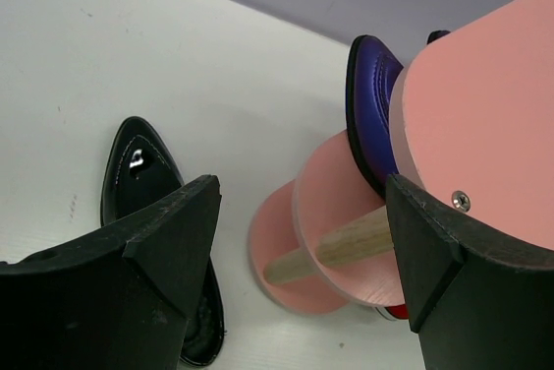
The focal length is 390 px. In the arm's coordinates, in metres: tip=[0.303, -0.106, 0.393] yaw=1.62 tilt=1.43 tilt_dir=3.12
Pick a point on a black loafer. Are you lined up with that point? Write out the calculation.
Black loafer: pixel (142, 173)
Where the gripper would land if lowered vertically: (177, 300)
Gap right in the image ~ -0.067 m
Gap up in the image ~ 0.130 m
Image right, in the arm's axes = (cos(yaw), sin(yaw)) = (cos(1.62), sin(1.62)) = (-0.049, 0.999)
Image up, in the arm's axes = (-sin(yaw), cos(yaw)) = (-0.999, -0.049)
Move = gap right * image right + gap up * image up = -0.067 * (-0.049, 0.999) + 0.130 * (-0.999, -0.049) = (-0.127, -0.073) m
Goal = tip + move = (0.303, -0.106) + (-0.127, -0.073) = (0.176, -0.179) m
Distance to move = sqrt((-0.127)**2 + (-0.073)**2) = 0.146 m
Lined up (within 0.02 m)? 0.146 >= 0.02, so no
